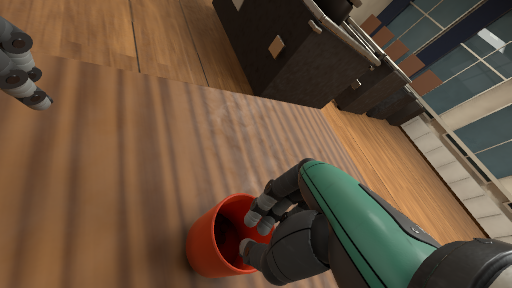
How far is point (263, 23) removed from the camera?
1749 millimetres

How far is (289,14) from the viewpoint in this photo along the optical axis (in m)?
1.513

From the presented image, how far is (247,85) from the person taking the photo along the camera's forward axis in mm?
2002

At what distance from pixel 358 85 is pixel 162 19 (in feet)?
9.146

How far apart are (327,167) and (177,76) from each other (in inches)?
63.58

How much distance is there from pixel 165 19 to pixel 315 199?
2.300 metres

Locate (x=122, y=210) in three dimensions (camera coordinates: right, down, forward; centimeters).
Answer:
(-17.8, 8.9, 24.7)

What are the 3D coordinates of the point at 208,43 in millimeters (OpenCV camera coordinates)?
(-517, -1093, 2017)

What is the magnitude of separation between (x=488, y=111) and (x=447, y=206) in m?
2.500

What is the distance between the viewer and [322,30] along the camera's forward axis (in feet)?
4.552

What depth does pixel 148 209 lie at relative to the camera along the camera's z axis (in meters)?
0.264

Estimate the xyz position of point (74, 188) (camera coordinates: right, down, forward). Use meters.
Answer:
(-0.227, 0.056, 0.232)

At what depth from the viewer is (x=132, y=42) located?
4.607 feet

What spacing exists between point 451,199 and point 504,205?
85.1cm

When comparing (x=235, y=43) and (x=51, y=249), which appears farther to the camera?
(x=235, y=43)

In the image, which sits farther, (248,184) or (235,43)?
(235,43)

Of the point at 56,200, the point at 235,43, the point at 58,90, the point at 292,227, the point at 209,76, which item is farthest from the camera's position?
the point at 235,43

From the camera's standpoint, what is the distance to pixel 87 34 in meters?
1.220

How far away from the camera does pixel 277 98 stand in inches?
76.83

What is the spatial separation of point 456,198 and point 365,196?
22.692 ft

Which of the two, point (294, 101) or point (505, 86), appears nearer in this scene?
point (294, 101)

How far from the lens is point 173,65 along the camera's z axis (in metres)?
1.521

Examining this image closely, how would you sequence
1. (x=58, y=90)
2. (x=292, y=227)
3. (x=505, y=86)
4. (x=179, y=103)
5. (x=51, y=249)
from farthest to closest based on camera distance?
1. (x=505, y=86)
2. (x=179, y=103)
3. (x=58, y=90)
4. (x=51, y=249)
5. (x=292, y=227)
